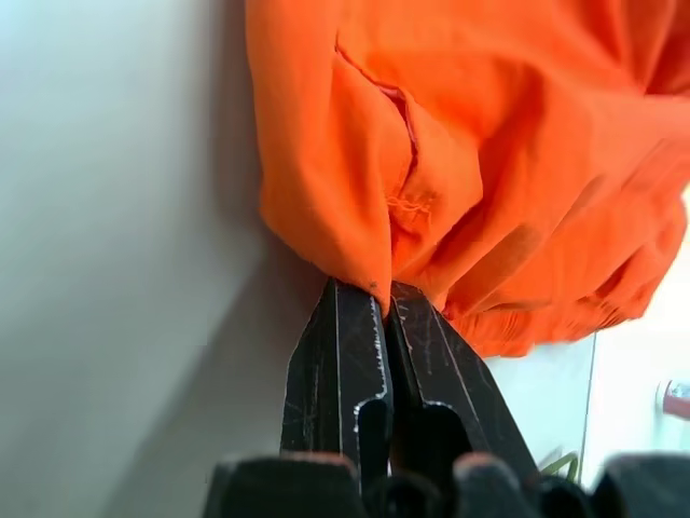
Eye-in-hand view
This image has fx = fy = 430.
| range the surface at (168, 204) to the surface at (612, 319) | 225 millimeters |
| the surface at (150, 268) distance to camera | 80 millimeters |
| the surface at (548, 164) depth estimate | 95 millimeters |
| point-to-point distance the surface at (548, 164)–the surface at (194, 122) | 75 millimeters |
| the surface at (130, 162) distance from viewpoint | 75 millimeters |
